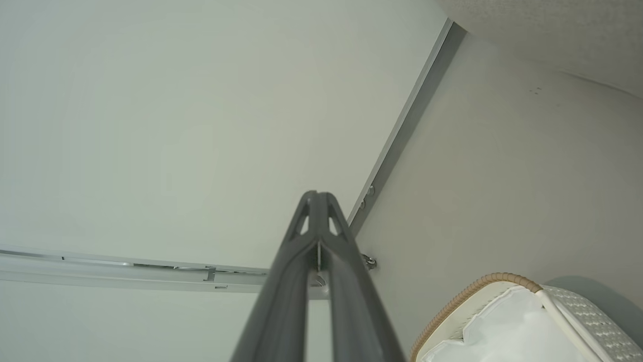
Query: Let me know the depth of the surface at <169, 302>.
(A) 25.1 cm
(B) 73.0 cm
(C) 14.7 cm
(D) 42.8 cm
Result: (B) 73.0 cm
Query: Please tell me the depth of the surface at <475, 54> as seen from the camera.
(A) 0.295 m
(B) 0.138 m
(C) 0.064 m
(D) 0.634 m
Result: (D) 0.634 m
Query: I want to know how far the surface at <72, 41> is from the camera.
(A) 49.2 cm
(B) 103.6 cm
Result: (A) 49.2 cm
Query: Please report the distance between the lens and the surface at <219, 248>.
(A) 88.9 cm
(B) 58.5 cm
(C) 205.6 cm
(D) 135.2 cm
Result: (A) 88.9 cm
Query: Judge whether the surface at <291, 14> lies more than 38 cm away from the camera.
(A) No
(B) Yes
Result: (B) Yes
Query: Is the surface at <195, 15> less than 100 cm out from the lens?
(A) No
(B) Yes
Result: (B) Yes
